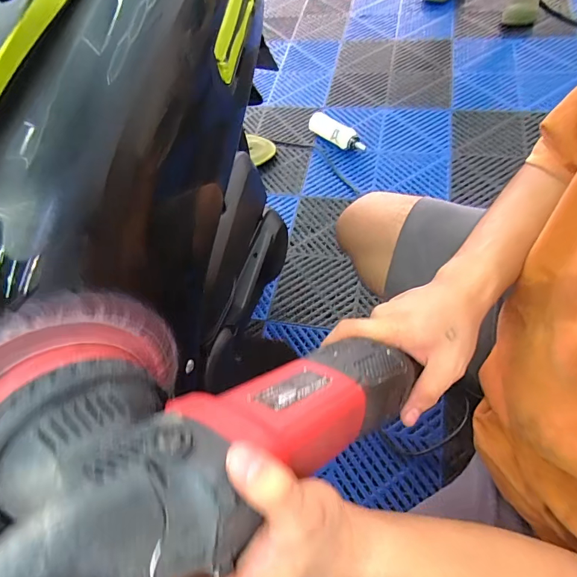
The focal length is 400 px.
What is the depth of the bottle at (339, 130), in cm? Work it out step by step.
Endpoints: (309, 119), (365, 150)
Real size ≈ 19.5 cm
Size in the image = sqrt((365 - 309)^2 + (150 - 119)^2) = 64 px
Depth = focal length * real size / size in the image = 400 * 19.5 / 64 = 121.9 cm
